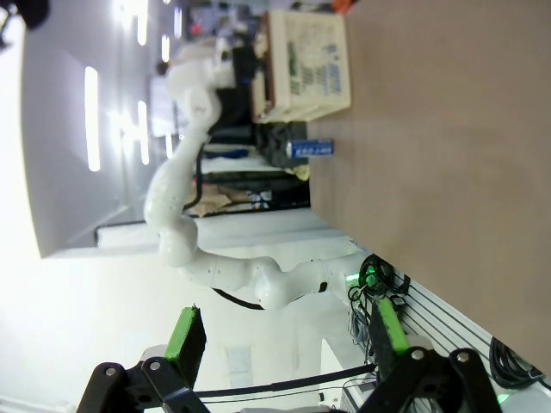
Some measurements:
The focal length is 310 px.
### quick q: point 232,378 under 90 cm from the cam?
no

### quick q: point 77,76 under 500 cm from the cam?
yes

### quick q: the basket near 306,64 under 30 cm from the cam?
no

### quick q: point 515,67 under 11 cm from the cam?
no

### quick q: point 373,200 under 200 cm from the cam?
yes

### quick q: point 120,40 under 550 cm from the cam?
yes

